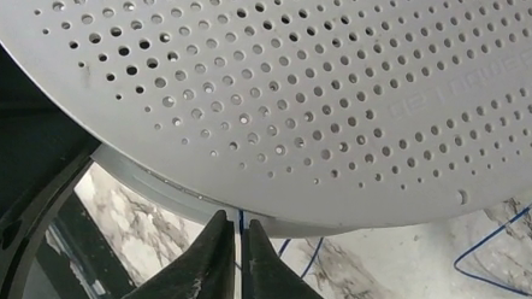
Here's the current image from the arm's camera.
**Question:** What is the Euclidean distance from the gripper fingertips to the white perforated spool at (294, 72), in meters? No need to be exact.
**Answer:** About 0.06 meters

